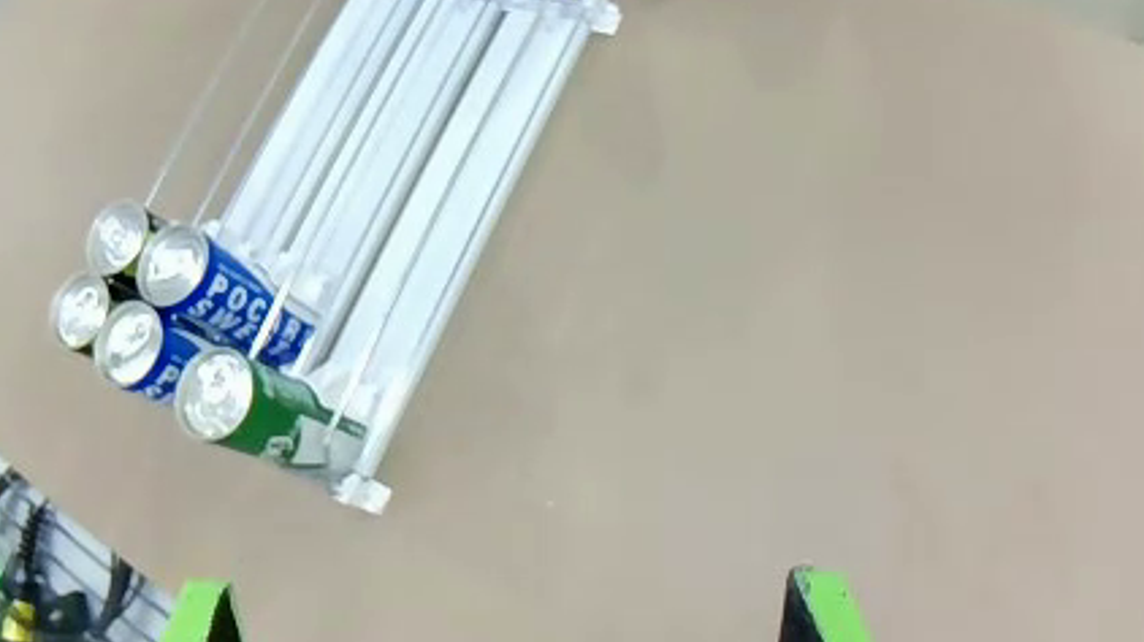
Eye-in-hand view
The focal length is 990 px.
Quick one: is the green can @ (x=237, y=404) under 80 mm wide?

yep

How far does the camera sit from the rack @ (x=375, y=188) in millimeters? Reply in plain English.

Somewhere near 688 mm.

